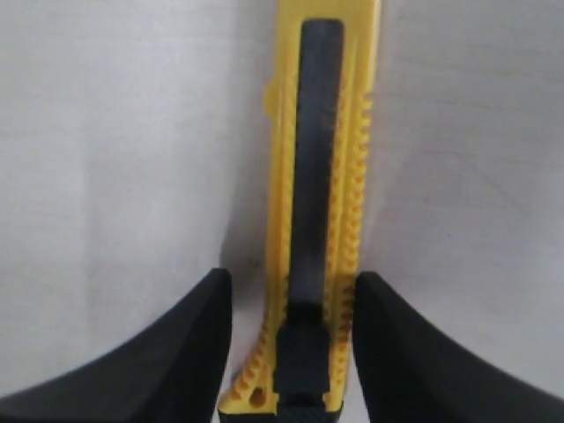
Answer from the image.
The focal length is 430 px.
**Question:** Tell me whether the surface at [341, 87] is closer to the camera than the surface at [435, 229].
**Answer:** yes

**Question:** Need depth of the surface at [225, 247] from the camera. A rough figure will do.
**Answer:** around 12 centimeters

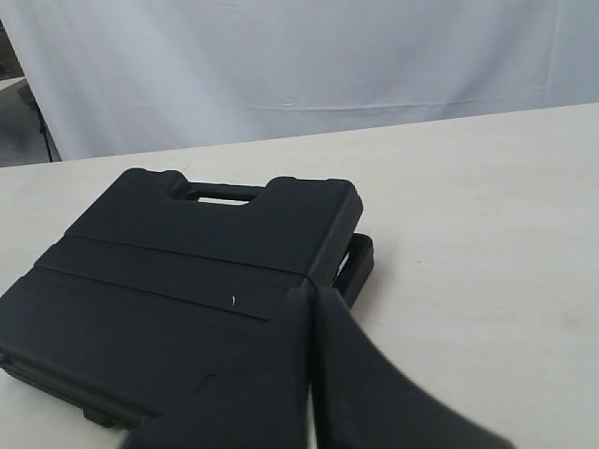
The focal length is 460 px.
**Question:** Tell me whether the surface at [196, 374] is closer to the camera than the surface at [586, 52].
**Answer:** yes

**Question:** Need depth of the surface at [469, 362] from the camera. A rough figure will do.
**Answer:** around 31 centimeters

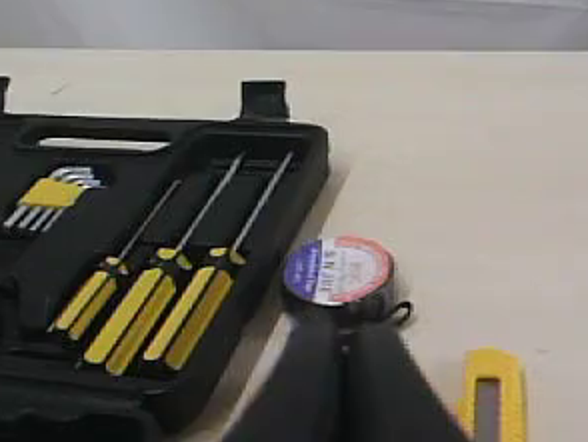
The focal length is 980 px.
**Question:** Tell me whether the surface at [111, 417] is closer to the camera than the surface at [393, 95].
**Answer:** yes

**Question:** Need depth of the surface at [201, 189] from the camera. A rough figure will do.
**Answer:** around 51 centimeters

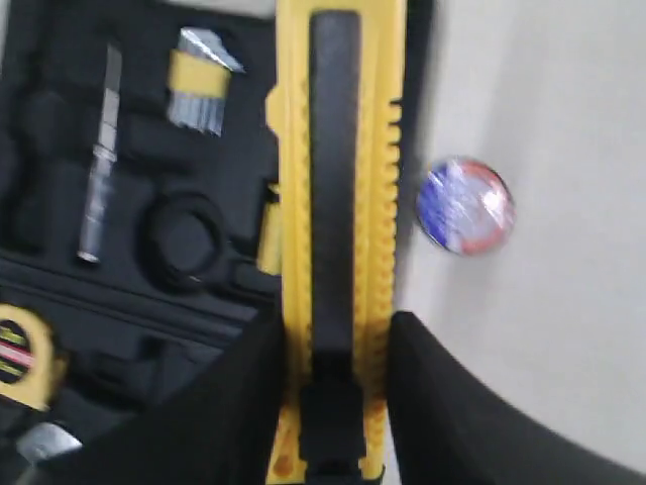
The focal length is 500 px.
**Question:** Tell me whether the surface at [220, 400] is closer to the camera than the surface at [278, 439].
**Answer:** yes

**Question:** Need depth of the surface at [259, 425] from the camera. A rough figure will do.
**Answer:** around 9 centimeters

